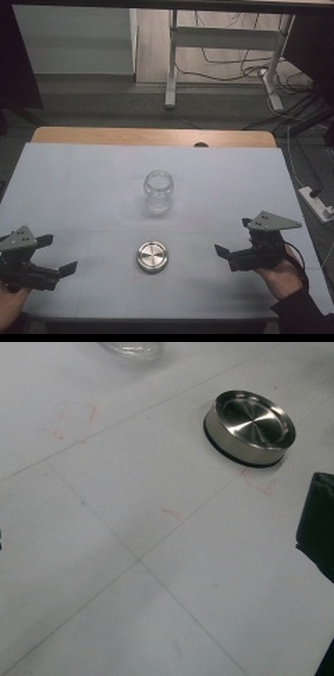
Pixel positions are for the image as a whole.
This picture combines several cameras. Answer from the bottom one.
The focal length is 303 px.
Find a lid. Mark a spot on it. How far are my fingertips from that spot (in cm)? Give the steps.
Where the fingertips would meet: pixel (142, 496), depth ≈ 10.8 cm
Lid: pixel (251, 426), depth ≈ 24.3 cm
Forward = object depth - fingertip depth = 24.3 - 10.8 = 13.5 cm
Right of the fingertips ≈ 9.3 cm
Down from the fingertips ≈ -6.2 cm
Distance = √(forward² + right² + down²) = √(13.5² + 9.3² + (-6.2)²) = 17.5 cm
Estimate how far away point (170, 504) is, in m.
0.204
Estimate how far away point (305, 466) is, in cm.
25.8
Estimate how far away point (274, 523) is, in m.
0.214
